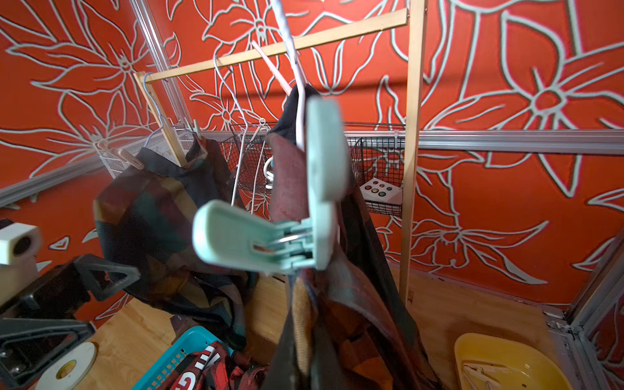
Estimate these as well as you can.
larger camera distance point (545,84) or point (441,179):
point (441,179)
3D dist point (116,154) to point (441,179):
0.70 m
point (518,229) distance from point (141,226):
0.84 m
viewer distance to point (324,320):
0.08 m
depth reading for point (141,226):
0.47 m
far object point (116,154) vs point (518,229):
point (518,229)
